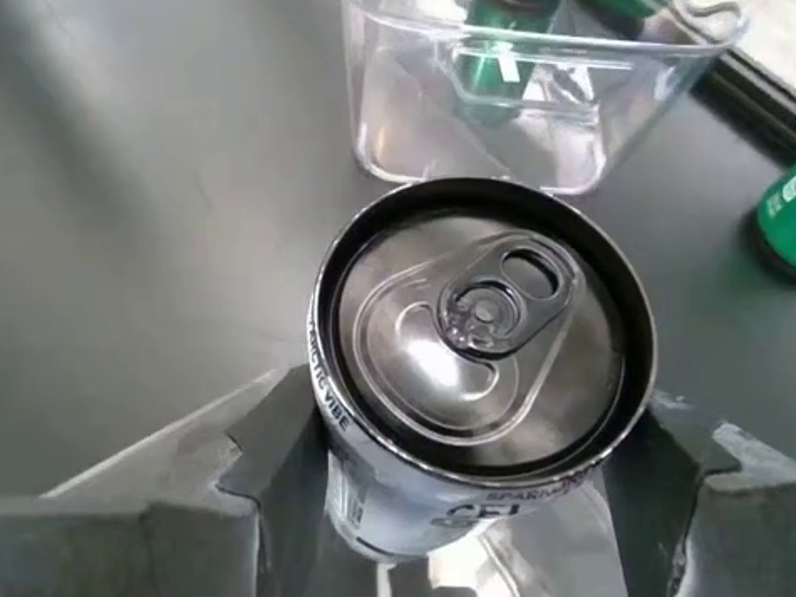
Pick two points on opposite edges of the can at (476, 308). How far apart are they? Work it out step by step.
Real span ~ 5.7 cm
Endpoints: (462, 180), (501, 517)
Span in the image = sqrt((501 - 462)**2 + (517 - 180)**2) = 339 px
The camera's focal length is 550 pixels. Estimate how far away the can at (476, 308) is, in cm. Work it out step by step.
Distance = focal length * real span / span in the image = 550 * 5.7 / 339 = 9.2 cm
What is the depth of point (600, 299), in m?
0.093
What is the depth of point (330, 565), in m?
0.207
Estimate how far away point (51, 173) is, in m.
0.295
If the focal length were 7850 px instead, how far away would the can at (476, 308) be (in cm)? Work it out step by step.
Distance = focal length * real span / span in the image = 7850 * 5.7 / 339 = 132.0 cm
